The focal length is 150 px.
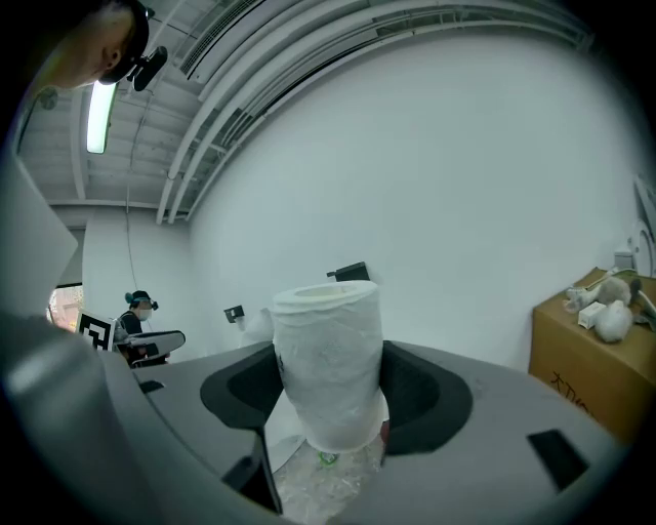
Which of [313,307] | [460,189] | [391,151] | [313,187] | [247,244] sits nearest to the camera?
[313,307]

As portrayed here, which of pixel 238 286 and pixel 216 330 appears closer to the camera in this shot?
pixel 238 286

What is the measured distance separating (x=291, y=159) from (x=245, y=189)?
0.55 m

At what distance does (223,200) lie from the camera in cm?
139.3

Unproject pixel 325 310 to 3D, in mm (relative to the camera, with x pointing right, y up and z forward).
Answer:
(-2, -24, 76)

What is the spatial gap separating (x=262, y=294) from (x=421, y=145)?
4.613 feet

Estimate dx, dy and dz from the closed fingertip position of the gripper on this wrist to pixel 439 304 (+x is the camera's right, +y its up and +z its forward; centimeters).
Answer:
(51.7, -14.2, 51.3)

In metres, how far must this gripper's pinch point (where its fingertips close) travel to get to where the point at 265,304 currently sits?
1.18

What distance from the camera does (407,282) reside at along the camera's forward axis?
68.3 cm

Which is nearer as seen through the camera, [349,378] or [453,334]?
[349,378]

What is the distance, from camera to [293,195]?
0.95m

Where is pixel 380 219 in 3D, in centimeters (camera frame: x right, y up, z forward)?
(24.9, 20.6, 71.8)

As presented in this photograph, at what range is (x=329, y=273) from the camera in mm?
843

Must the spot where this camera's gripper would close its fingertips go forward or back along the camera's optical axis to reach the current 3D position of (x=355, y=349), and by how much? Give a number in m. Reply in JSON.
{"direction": "back", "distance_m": 0.027}

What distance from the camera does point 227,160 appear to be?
1371 mm

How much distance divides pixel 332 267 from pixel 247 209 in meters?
0.92

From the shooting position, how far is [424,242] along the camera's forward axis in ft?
2.08

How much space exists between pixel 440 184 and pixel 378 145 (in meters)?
0.38

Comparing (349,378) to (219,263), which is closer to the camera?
(349,378)

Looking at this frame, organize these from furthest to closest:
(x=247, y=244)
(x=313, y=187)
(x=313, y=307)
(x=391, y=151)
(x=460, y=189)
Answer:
(x=247, y=244) → (x=313, y=187) → (x=391, y=151) → (x=460, y=189) → (x=313, y=307)

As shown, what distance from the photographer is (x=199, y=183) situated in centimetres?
176.1

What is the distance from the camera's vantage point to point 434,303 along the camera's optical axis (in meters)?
0.63

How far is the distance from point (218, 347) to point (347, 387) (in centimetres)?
246.6

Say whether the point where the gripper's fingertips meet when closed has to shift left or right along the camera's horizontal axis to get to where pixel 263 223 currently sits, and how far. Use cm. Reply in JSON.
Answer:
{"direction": "left", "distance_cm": 48.9}

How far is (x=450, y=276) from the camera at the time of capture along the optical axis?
593mm

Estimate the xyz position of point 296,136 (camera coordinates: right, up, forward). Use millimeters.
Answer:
(-238, 907, 926)

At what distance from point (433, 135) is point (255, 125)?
1402 mm
